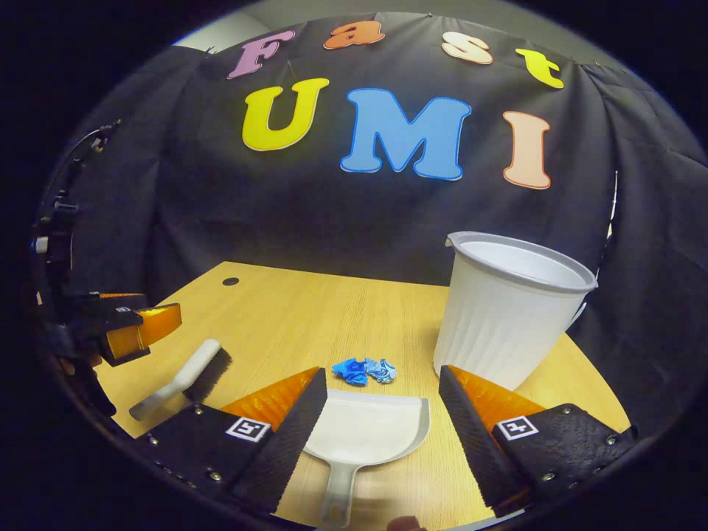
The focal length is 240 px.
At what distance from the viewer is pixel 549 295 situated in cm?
19.3

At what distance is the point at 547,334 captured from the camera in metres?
0.215

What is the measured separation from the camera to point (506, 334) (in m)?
0.238

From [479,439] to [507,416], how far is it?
0.76 inches

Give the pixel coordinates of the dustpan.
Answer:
[364,435]

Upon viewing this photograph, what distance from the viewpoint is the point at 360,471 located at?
0.590 feet

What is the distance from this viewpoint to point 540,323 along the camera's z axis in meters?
0.210

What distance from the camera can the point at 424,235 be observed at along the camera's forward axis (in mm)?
695

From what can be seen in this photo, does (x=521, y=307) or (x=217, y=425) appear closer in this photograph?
(x=217, y=425)

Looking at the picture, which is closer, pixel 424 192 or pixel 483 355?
pixel 483 355

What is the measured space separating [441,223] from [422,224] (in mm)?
57

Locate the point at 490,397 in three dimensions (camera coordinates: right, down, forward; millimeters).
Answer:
(68, 74, 91)

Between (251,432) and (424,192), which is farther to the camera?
(424,192)

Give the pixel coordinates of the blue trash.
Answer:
(358, 370)

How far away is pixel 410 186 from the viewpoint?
64.2 centimetres

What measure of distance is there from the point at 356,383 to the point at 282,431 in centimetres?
29.5

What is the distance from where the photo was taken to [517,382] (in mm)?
265

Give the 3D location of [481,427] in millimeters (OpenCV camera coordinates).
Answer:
(52, 76, 69)

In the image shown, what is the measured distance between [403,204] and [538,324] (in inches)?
21.07

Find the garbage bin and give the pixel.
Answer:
(512, 310)
